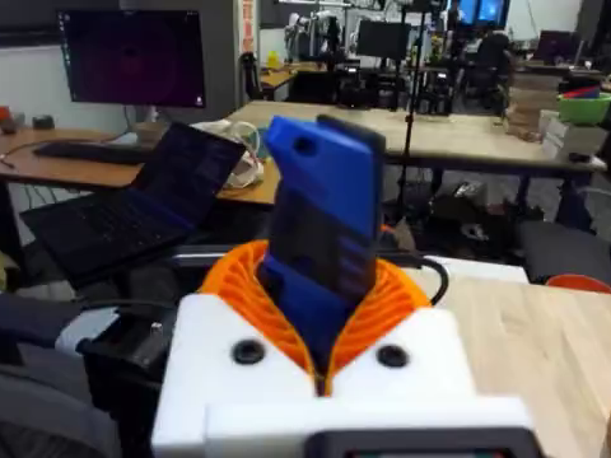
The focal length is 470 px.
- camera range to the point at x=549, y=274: 136.9 cm
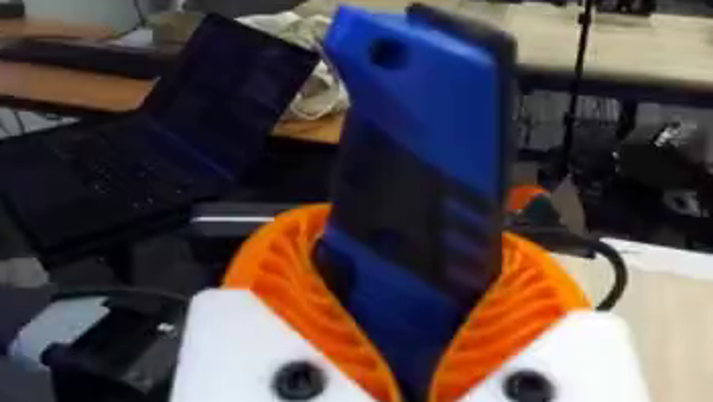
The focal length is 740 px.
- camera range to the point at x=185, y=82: 107.8 cm
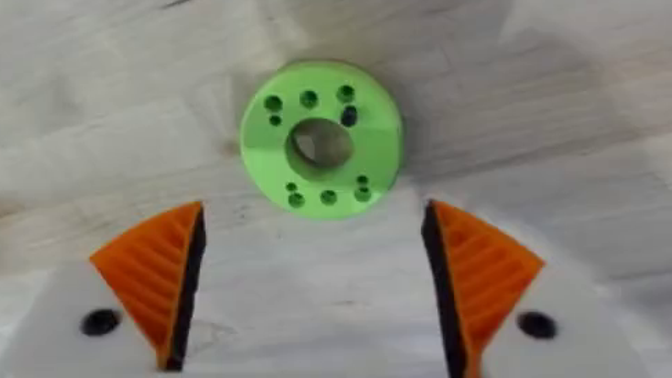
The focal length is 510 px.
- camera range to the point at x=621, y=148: 27.1 cm
